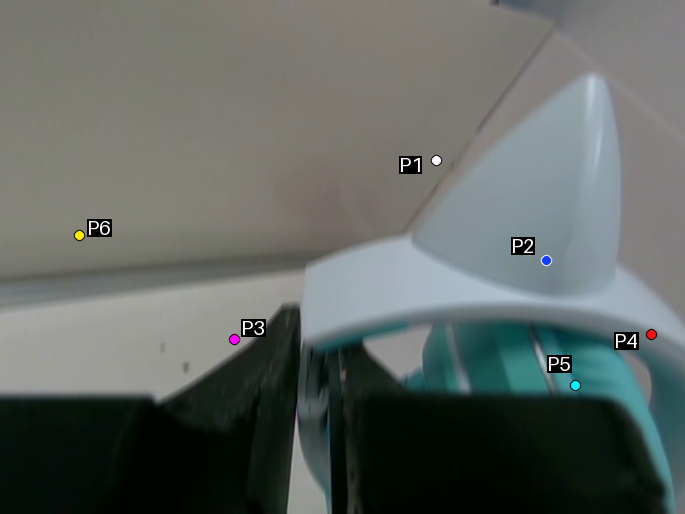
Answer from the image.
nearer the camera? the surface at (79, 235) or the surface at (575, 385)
The surface at (575, 385)
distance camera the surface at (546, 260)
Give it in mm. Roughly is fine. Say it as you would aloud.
One hundred four millimetres
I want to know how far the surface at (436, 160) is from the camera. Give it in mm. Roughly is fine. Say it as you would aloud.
Nine hundred seventeen millimetres
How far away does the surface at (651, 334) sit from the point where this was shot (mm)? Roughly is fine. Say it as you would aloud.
One hundred eight millimetres
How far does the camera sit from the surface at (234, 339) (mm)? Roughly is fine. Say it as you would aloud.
Seven hundred sixty-four millimetres
